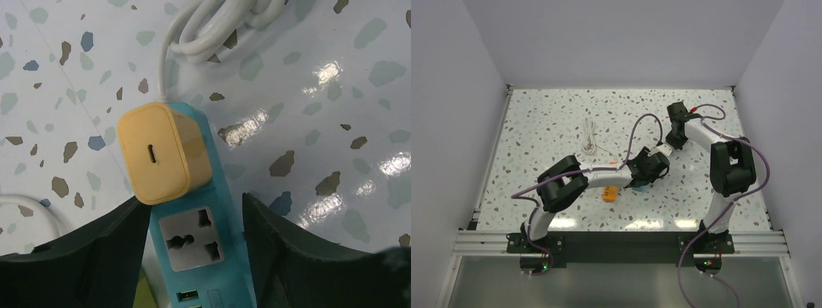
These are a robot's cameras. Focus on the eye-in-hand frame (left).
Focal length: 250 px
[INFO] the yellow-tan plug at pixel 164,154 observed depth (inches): 4.3
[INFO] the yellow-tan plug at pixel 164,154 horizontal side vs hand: left
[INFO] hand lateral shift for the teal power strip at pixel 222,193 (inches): 0.6 to the right
